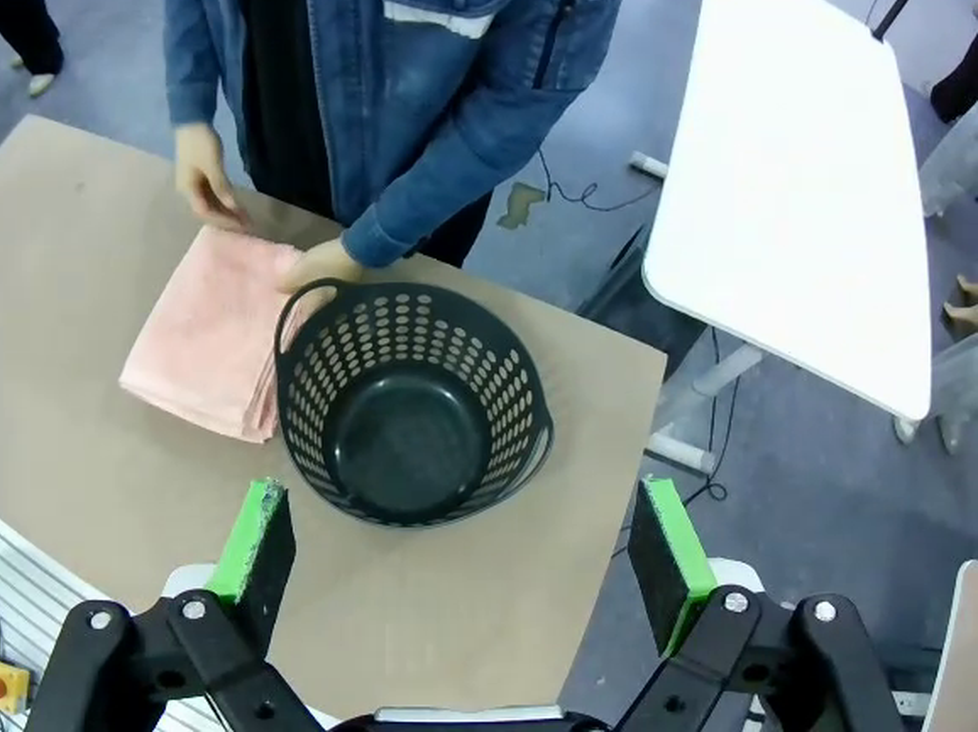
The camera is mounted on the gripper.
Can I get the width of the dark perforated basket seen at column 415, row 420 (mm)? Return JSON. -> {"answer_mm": 254}
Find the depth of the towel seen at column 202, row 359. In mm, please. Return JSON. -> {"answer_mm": 710}
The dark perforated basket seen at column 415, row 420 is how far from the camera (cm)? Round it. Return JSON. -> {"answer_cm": 75}
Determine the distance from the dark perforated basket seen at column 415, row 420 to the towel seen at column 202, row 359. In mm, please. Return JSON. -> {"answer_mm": 275}
